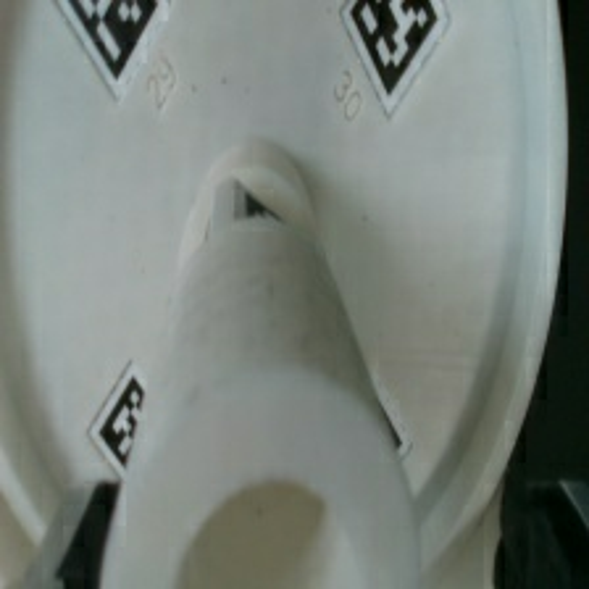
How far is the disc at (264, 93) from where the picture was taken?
Approximately 137 mm.
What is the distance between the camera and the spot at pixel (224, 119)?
I'd estimate 138 mm.
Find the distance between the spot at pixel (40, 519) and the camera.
Depth: 152 mm.
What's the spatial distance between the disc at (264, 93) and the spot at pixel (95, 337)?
Roughly 79 mm.
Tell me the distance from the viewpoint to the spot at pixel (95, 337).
Looks like 151 mm.
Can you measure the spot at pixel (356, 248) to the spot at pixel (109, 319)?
About 90 mm, straight-line.
